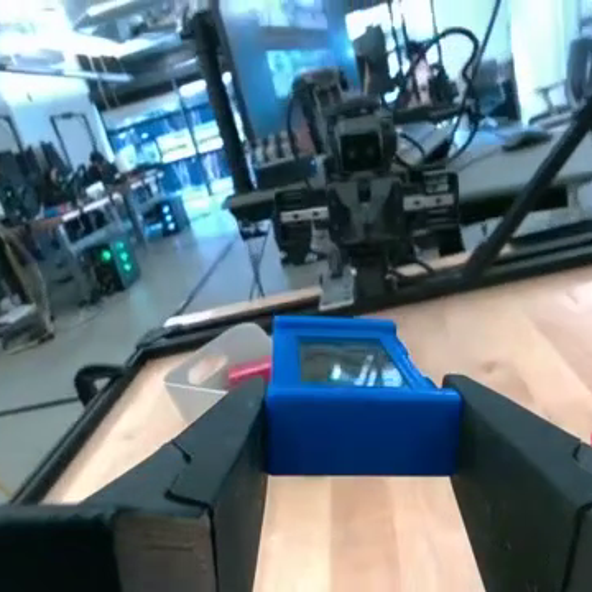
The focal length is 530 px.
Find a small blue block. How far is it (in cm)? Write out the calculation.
Location: (360, 395)
Edge pixels: (267, 395), (457, 395)
Apparent span = 457 - 267 = 190 px
Actual span ≈ 3.4 cm
Distance = focal length * actual span / apparent span = 530 * 3.4 / 190 = 9.5 cm
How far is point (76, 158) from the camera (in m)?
5.187
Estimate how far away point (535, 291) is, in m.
0.697
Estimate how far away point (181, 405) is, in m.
0.523
